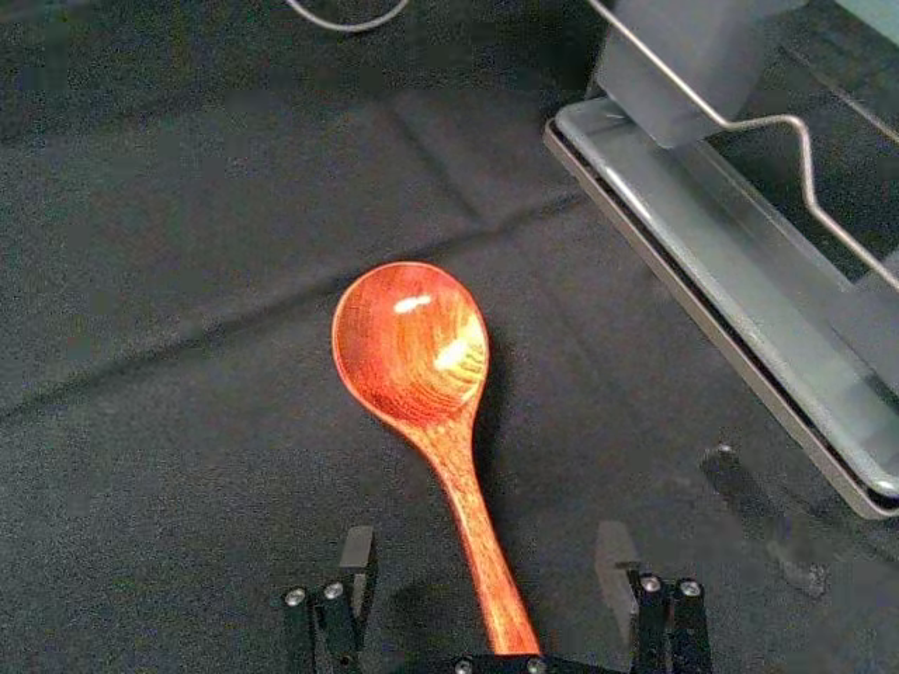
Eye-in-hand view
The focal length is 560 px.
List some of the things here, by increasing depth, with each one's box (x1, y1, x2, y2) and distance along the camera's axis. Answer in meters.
1. wooden spoon: [332, 263, 539, 654]; 0.229 m
2. gray plastic tray: [555, 98, 899, 498]; 0.253 m

